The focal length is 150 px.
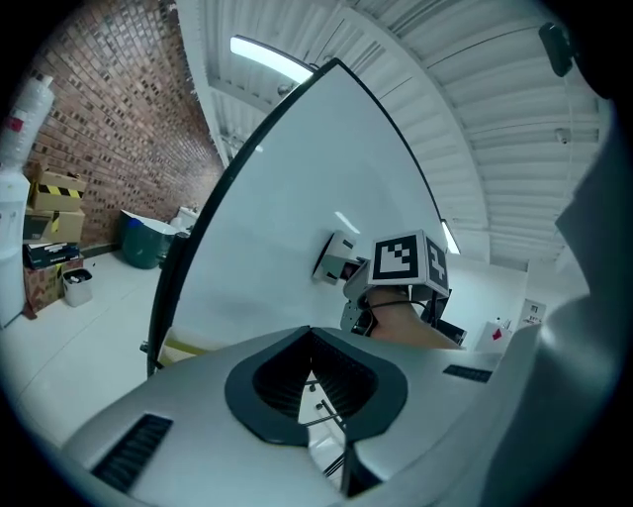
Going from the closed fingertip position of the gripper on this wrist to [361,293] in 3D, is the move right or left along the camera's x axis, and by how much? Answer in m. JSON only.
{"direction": "right", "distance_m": 0.052}

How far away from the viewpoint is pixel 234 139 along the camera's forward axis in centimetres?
286.7

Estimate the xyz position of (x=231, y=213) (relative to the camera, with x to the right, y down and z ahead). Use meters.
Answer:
(-0.134, -0.058, 0.225)

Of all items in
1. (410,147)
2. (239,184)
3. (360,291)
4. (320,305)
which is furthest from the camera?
(410,147)

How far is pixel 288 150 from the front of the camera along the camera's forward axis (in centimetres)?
24.7

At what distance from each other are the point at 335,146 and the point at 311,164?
8.4 centimetres

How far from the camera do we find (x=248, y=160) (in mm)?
219

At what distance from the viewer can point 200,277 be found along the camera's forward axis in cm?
21.4

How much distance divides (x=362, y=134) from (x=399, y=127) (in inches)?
66.53

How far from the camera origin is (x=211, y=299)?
22.9cm

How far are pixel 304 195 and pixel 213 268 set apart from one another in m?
0.21

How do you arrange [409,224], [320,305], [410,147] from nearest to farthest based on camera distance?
[320,305] → [409,224] → [410,147]

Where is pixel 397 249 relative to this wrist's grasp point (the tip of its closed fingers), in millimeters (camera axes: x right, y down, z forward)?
(89, -53, 50)

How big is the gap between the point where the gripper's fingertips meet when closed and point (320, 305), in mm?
266

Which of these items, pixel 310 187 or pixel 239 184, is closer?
pixel 239 184

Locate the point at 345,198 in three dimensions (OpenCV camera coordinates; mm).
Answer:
(75, -117, 336)

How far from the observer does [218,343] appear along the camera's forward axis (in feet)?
0.79

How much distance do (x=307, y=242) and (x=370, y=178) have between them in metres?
0.25

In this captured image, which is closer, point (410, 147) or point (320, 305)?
point (320, 305)

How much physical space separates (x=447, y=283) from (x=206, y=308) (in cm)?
37.1

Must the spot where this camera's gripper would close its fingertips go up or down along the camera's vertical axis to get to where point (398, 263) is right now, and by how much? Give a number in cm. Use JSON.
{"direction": "up", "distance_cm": 3.6}

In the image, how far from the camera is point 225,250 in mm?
230

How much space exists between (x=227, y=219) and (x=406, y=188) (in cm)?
55.7

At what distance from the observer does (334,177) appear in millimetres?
310

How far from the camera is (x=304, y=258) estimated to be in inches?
12.24

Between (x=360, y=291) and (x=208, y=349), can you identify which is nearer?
(x=360, y=291)

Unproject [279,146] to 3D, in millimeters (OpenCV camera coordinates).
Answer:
(-61, -186, 237)
